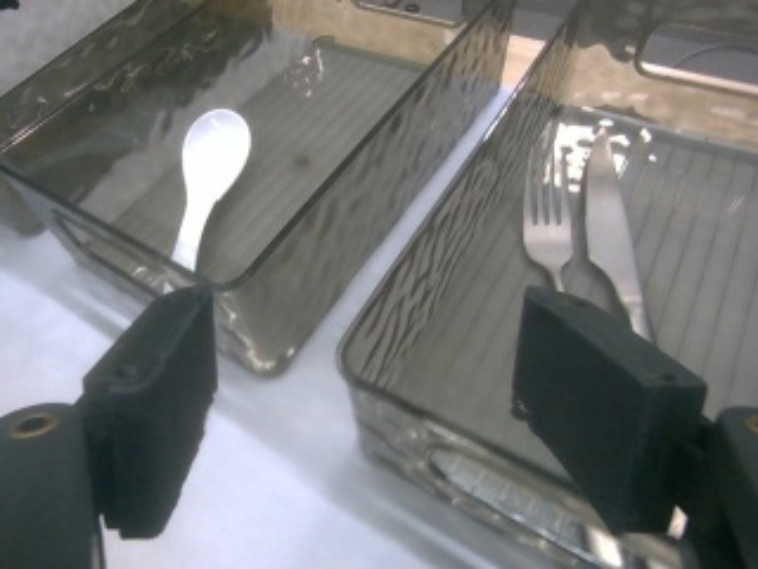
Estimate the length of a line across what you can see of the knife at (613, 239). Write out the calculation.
True span ≈ 2.0 cm
Endpoints: (588, 245), (628, 237)
Span in pixels = √((628 - 588)² + (245 - 237)²) = 41 px
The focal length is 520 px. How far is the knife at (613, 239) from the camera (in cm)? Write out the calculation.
Distance from the camera = focal length × true span / span in pixels = 520 × 2.0 / 41 = 25.4 cm
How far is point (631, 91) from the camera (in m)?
0.297
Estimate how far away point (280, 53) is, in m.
0.373
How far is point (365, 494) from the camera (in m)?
0.205
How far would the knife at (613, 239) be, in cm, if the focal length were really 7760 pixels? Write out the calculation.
Distance from the camera = focal length × true span / span in pixels = 7760 × 2.0 / 41 = 378.5 cm
